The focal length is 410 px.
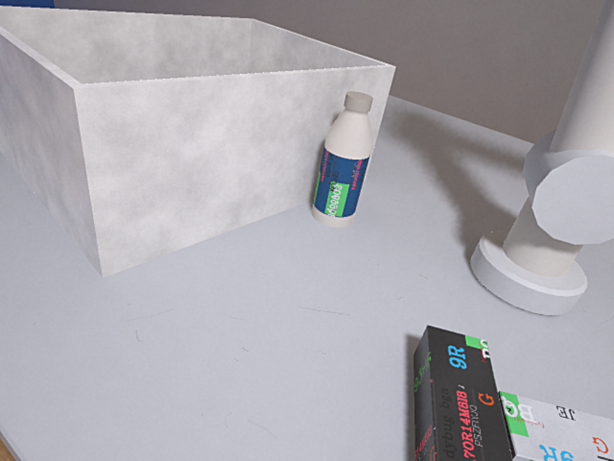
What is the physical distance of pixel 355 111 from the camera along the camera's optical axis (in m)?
0.439

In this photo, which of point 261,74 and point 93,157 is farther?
point 261,74

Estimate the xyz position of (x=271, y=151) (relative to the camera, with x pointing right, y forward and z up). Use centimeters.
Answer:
(-4.0, 44.6, 8.7)

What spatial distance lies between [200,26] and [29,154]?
13.24 inches

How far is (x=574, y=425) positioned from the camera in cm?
27.7

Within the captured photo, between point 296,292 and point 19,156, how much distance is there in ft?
1.147

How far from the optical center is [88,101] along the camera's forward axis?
0.287 m

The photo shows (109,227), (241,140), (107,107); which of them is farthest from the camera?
(241,140)

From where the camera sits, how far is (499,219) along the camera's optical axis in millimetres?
595

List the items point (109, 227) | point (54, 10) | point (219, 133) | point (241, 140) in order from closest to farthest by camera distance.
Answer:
1. point (109, 227)
2. point (219, 133)
3. point (241, 140)
4. point (54, 10)

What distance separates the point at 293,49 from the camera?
641 millimetres

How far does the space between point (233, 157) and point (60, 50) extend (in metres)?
0.298

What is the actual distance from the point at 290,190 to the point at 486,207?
31.7cm

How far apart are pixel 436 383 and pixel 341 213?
251mm

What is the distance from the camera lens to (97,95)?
28.9cm

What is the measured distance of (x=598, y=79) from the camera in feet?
1.103

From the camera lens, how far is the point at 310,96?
0.448 m

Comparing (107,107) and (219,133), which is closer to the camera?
(107,107)

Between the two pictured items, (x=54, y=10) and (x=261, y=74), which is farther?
(x=54, y=10)

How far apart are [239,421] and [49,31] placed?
1.659ft

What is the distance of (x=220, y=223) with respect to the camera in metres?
0.445

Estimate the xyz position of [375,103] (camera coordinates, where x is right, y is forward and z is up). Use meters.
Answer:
(0.092, 0.546, 0.171)

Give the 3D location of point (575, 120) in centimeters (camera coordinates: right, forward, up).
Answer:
(23.8, 36.0, 9.8)
